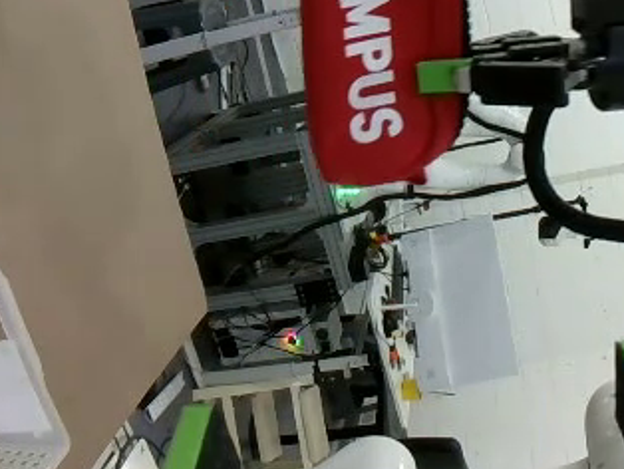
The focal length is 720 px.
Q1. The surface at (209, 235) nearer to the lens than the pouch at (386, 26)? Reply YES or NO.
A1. NO

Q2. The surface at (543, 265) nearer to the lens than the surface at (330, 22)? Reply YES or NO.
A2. NO

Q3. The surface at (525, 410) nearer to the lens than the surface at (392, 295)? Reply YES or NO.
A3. NO

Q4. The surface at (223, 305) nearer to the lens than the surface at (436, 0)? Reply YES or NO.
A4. NO

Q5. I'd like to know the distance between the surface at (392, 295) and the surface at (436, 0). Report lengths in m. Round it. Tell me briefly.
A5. Close to 2.1 metres.

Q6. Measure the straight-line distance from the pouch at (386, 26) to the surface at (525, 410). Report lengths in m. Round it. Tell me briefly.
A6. Just about 4.0 metres.

